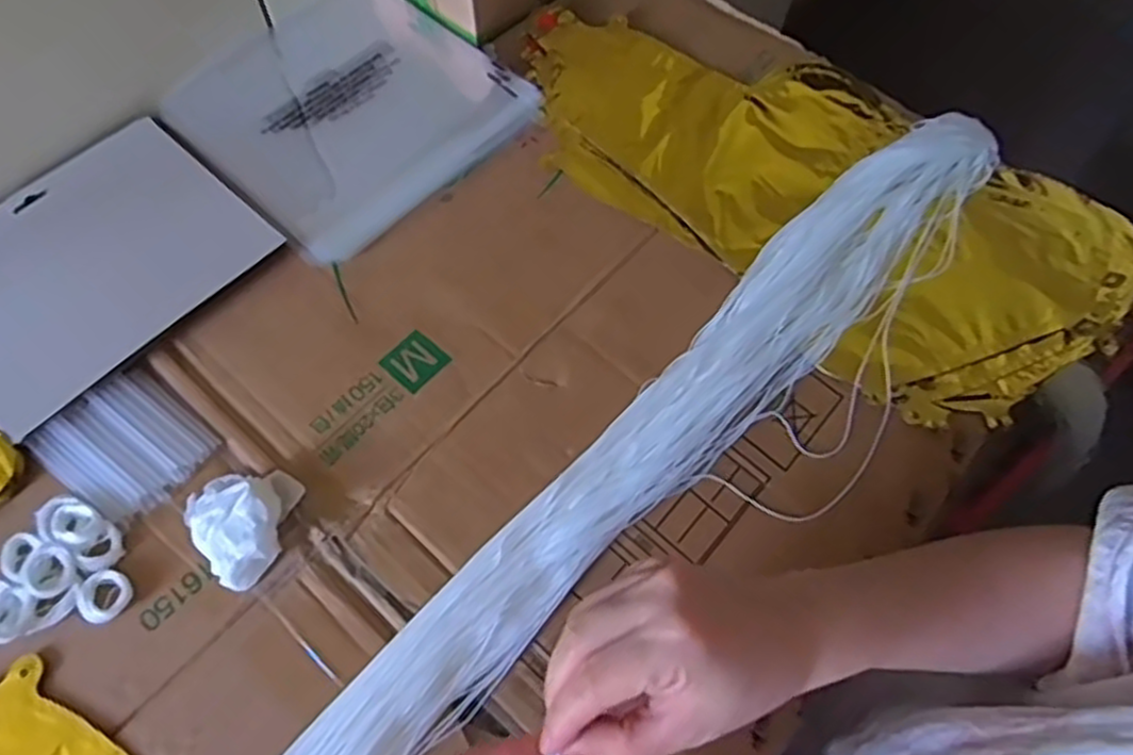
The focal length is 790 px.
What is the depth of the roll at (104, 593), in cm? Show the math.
Edges: (75, 596), (132, 596)
Actual size ≈ 3.0 cm
Apparent size = 132 - 75 = 57 px
Distance from the camera = focal length * actual size / apparent size = 790 * 3.0 / 57 = 41.6 cm
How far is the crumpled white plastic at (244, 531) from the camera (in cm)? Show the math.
Edges: (238, 474), (238, 592)
Actual size ≈ 6.5 cm
Apparent size = 592 - 474 = 118 px
Distance from the camera = focal length * actual size / apparent size = 790 * 6.5 / 118 = 43.5 cm
